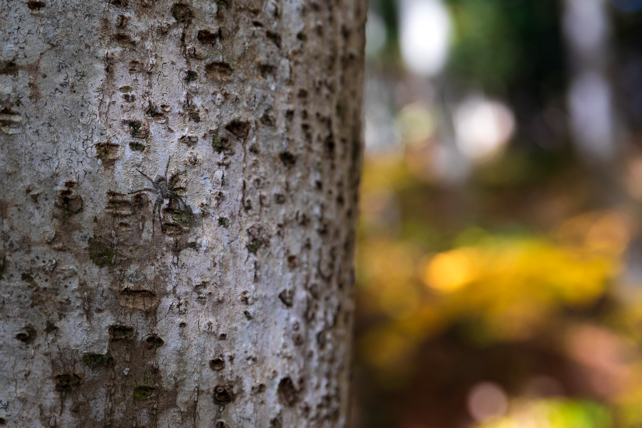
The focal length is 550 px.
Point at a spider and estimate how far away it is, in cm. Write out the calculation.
Location: (163, 194)
Edges: (161, 229), (167, 160)
Span in pixels = sqrt((167 - 161)^2 + (229 - 160)^2) = 69 px
Real span ≈ 3.4 cm
Distance from the camera = focal length * real span / span in pixels = 550 * 3.4 / 69 = 27.1 cm
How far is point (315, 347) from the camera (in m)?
0.314
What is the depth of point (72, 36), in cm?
25.9
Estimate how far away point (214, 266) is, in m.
0.277
